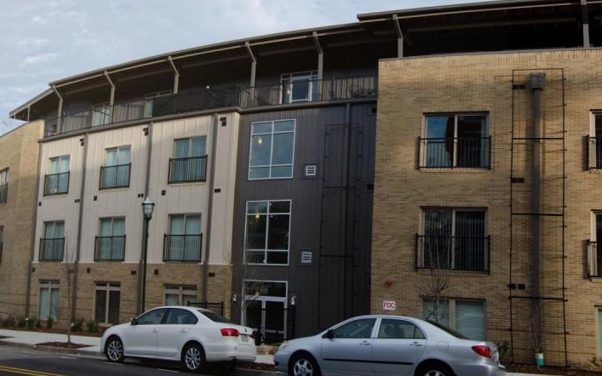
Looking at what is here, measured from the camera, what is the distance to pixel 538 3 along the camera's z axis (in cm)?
1907

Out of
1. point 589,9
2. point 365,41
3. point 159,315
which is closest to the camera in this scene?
point 159,315

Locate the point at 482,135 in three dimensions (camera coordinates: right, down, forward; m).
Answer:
(5.13, -1.48, 18.91)

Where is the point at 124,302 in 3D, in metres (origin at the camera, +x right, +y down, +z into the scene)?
(-6.70, 4.36, 25.75)

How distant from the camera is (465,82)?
1901cm

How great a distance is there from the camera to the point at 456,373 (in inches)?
448

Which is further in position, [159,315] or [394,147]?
[394,147]

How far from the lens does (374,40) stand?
2301cm

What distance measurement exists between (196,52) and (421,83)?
9.99 metres

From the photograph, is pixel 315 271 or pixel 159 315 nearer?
pixel 159 315

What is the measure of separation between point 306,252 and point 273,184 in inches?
107

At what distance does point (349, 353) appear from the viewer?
1242 centimetres

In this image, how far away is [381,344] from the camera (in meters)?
12.2

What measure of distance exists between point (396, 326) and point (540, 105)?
29.1 feet

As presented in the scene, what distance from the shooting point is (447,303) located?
1836 cm

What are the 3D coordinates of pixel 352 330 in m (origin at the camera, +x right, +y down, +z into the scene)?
(0.97, 2.70, 12.71)

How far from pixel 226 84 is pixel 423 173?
36.2 ft

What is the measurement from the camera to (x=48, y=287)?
95.8 ft

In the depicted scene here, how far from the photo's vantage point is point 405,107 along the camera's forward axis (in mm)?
19543

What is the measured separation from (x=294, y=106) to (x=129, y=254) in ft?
28.8

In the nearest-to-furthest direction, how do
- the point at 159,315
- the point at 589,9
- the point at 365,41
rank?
1. the point at 159,315
2. the point at 589,9
3. the point at 365,41

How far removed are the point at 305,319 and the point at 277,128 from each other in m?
6.72

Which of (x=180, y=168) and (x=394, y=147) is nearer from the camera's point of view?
(x=394, y=147)
